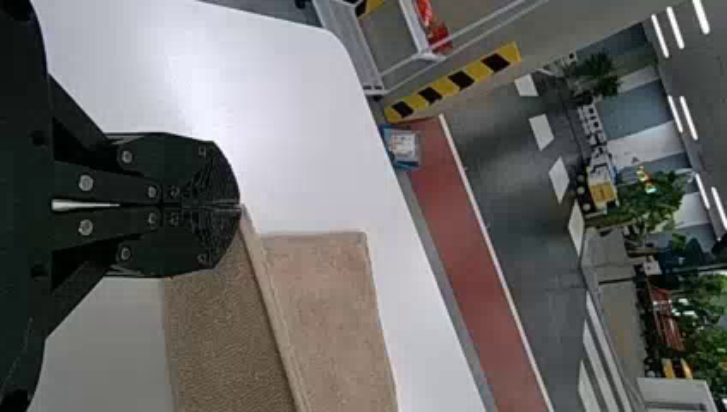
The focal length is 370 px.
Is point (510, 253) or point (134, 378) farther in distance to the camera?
point (510, 253)

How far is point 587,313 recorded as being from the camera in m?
5.158

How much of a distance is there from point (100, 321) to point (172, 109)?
16.3 centimetres

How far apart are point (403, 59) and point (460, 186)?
3.821 feet

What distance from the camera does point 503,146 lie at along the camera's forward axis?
14.063 ft

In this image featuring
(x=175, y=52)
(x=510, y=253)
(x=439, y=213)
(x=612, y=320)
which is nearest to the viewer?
(x=175, y=52)

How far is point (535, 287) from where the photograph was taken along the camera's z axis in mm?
3702

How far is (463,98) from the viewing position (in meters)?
2.467

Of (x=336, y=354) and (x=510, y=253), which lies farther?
(x=510, y=253)

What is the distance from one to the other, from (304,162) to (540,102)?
8.385 meters

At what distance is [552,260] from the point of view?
4565mm

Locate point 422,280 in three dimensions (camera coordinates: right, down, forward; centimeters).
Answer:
(8.1, 10.5, 51.0)

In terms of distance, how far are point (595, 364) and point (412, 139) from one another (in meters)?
4.408

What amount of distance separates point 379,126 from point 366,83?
24.4cm

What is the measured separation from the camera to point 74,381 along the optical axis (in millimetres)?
203

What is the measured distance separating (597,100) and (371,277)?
1360.9 centimetres

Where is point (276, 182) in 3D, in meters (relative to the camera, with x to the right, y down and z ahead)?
(-0.083, -0.021, 0.354)

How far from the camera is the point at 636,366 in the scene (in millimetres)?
6921

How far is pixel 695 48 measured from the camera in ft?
23.320

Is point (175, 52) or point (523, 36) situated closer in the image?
point (175, 52)

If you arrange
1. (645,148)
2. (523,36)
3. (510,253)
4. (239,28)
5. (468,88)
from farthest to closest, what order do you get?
(645,148) > (510,253) > (468,88) > (523,36) > (239,28)

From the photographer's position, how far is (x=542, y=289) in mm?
3848

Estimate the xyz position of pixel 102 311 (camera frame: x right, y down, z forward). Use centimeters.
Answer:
(-15.7, 6.4, 22.0)
